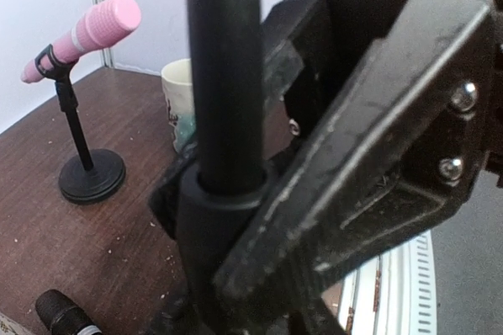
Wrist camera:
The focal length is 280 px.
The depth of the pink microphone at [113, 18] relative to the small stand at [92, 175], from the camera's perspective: closer.
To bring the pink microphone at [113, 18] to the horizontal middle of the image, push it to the right.
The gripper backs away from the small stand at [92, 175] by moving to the right.
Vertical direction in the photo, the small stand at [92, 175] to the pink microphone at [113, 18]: up.
